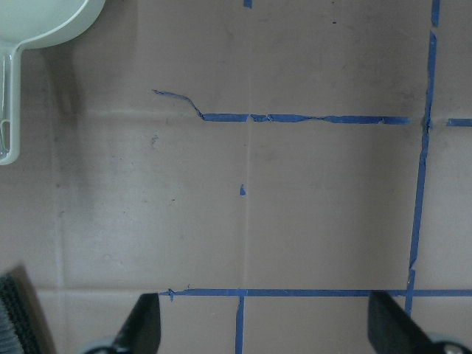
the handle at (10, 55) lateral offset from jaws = 25.5 centimetres to the left
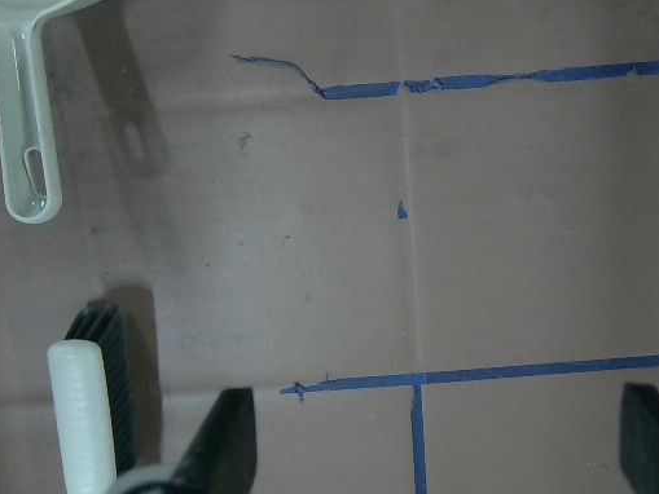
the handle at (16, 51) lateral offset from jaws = 25.2 centimetres to the left
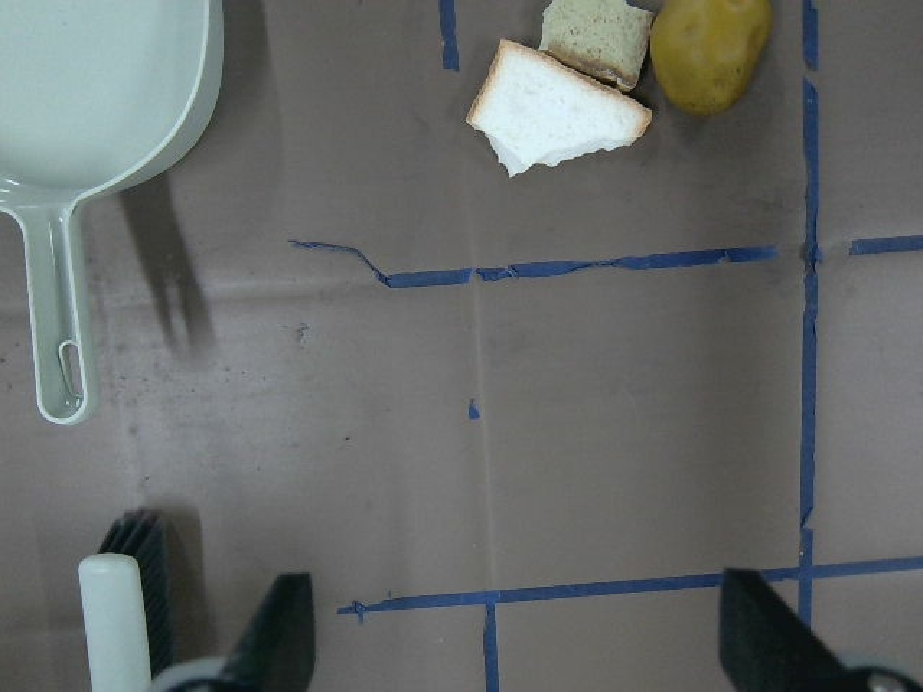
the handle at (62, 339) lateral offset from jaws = 24.5 centimetres to the left
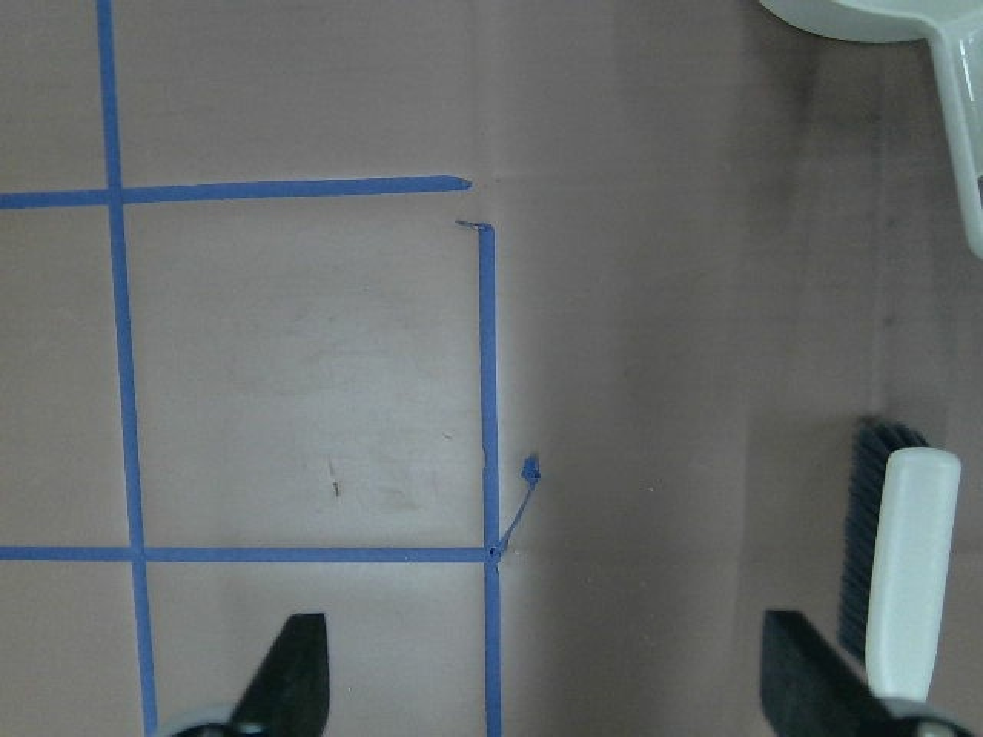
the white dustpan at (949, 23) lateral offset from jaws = 21.5 centimetres to the right
